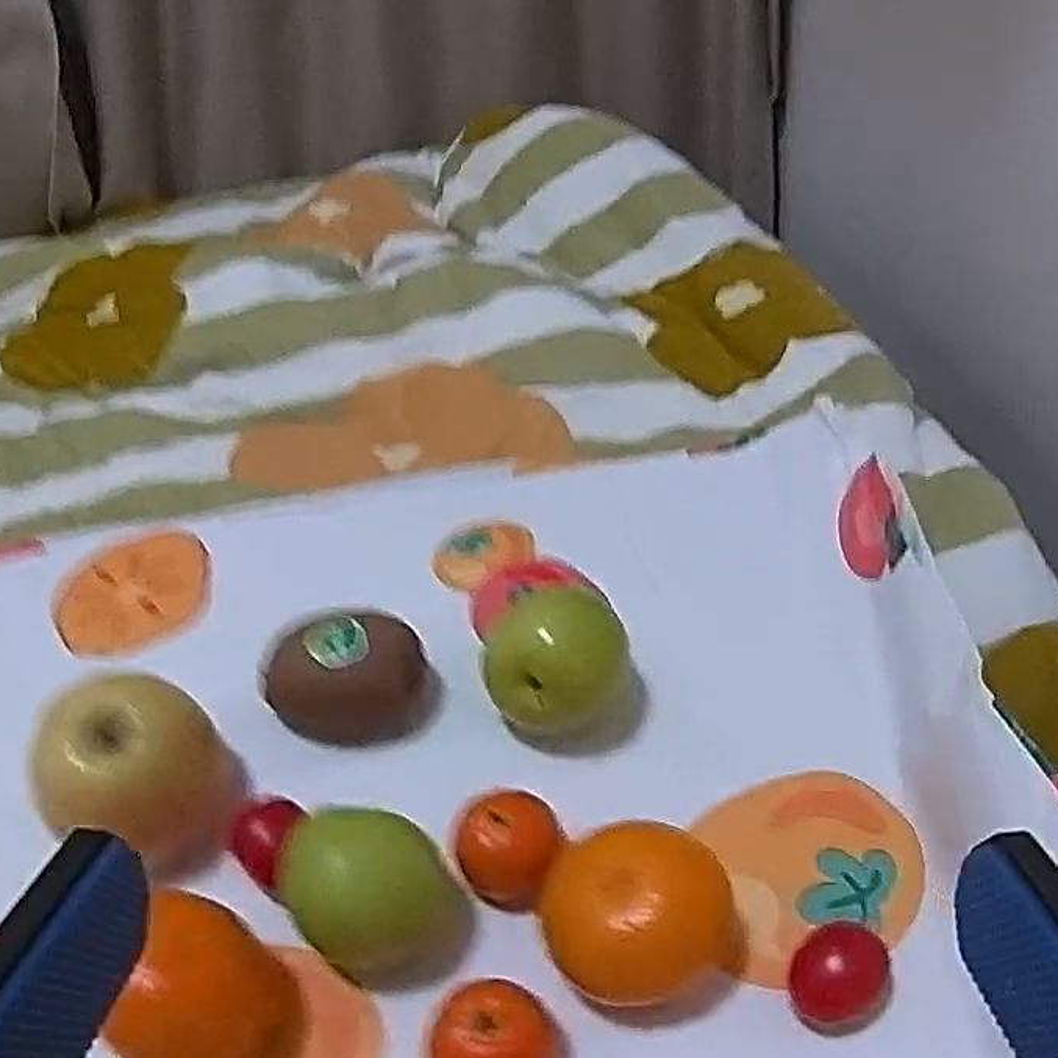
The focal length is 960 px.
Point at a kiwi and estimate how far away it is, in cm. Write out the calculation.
Location: (347, 682)
Edges: (261, 677), (430, 677)
Size in the image = 430 - 261 = 169 px
Physical size ≈ 6.5 cm
Distance = focal length × physical size / size in the image = 960 × 6.5 / 169 = 36.9 cm
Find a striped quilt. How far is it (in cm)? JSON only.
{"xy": [529, 293], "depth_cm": 89.8}
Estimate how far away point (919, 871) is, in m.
0.305
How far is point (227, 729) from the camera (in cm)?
36.8
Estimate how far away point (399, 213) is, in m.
1.157
